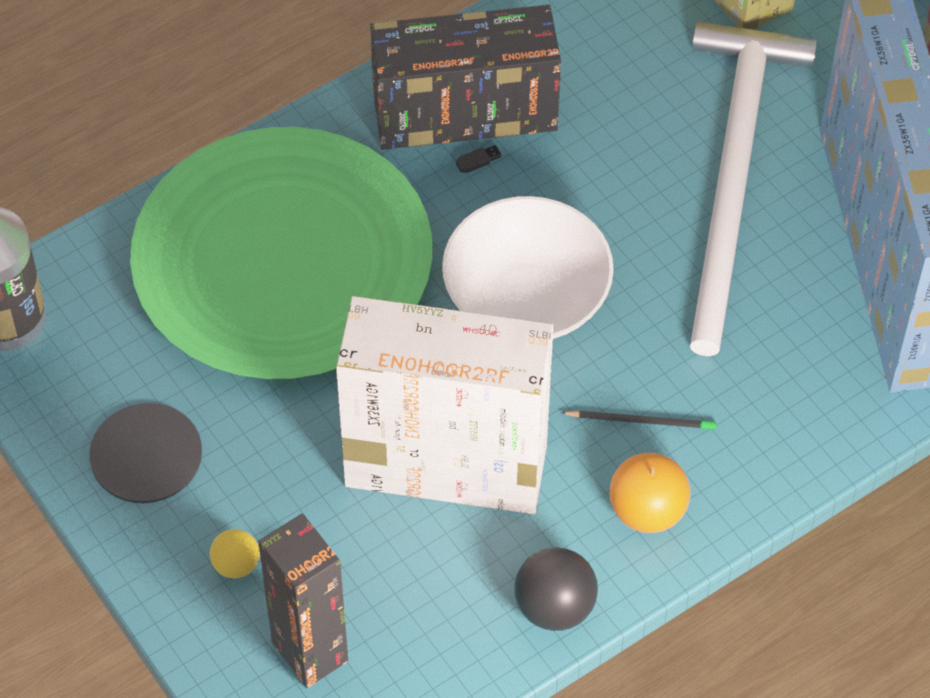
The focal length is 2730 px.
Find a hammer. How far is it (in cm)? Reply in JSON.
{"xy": [735, 160], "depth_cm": 240.1}
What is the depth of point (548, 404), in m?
2.21
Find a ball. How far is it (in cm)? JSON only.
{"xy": [234, 553], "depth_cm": 218.3}
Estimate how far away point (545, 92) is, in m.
2.40
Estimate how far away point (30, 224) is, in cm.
353.8
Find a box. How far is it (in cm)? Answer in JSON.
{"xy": [304, 600], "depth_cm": 203.6}
